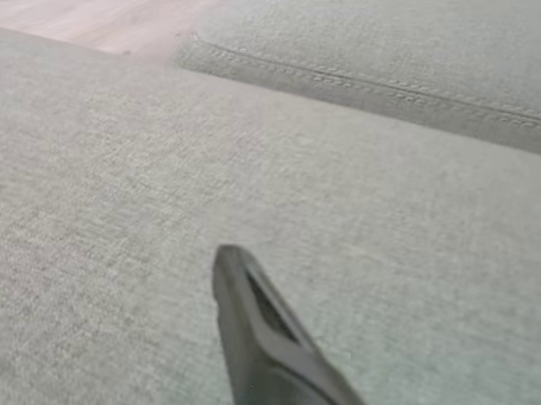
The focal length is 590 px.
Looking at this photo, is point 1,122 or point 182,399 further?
point 1,122

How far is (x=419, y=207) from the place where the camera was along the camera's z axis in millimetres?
190

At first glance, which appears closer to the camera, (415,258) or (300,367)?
(300,367)

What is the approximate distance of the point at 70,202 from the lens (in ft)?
0.51

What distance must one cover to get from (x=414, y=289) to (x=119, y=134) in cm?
10.4

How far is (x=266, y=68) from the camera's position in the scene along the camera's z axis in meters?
0.44

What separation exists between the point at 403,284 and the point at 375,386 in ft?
0.12

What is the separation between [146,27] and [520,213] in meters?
1.45

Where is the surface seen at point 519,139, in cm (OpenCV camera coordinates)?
(14.3, -3.7, 41.2)

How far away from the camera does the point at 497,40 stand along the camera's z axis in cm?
45.0

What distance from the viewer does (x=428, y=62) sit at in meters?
0.43

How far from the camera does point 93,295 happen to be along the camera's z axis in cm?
12.7

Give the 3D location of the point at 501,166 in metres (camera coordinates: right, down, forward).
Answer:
(0.076, -0.012, 0.233)

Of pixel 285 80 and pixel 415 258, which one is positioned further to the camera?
pixel 285 80

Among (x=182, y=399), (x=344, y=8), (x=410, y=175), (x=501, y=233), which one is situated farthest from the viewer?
(x=344, y=8)

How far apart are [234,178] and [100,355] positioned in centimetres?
8.3

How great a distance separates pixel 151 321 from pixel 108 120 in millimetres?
107

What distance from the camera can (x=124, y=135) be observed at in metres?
0.20

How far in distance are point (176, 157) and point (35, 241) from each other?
6.5cm

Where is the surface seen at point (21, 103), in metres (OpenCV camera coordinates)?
(-0.092, -0.038, 0.209)

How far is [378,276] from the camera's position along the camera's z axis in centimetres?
15.4

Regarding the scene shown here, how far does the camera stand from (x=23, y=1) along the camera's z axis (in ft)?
5.27

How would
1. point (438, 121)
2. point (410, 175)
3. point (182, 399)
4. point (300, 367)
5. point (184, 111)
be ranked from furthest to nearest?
point (438, 121) → point (184, 111) → point (410, 175) → point (182, 399) → point (300, 367)
